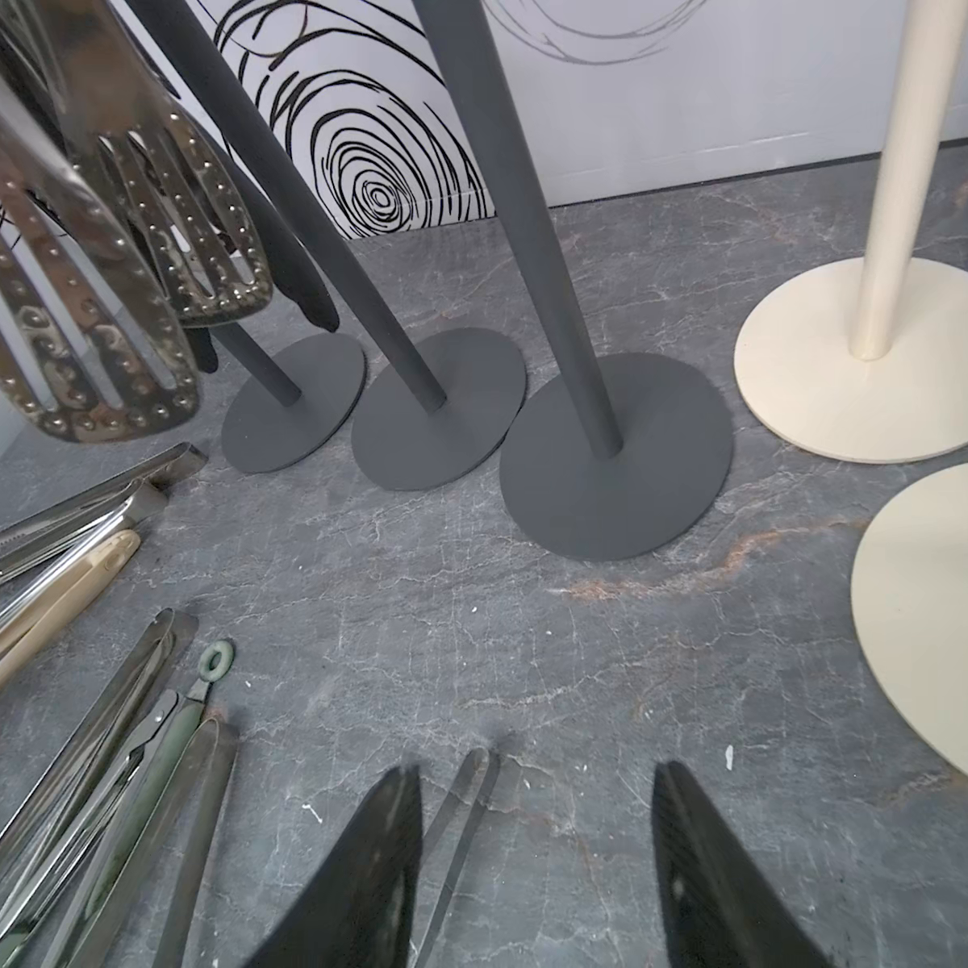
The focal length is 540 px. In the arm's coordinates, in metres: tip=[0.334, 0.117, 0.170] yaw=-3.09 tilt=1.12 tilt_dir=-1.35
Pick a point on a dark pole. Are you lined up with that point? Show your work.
Dark pole: at (477, 52)
Where the gripper would land if it went straight down: (664, 857)
Error right in the picture ≈ -0.005 m
Error up in the picture ≈ 0.183 m
Picture right, in the arm's axes = (cos(yaw), sin(yaw)) = (cos(-3.09), sin(-3.09)) = (-0.999, -0.052)
Picture up, in the arm's axes = (-sin(yaw), cos(yaw)) = (0.052, -0.999)
Move = error right * picture right + error up * picture up = -0.005 * (-0.999, -0.052) + 0.183 * (0.052, -0.999) = (0.015, -0.183) m
Goal = tip + move = (0.334, 0.117) + (0.015, -0.183) = (0.349, -0.066) m
Length of the move = sqrt(0.015^2 + (-0.183)^2) = 0.184 m
Lined up (within 0.02 m)? 0.184 >= 0.02, so no
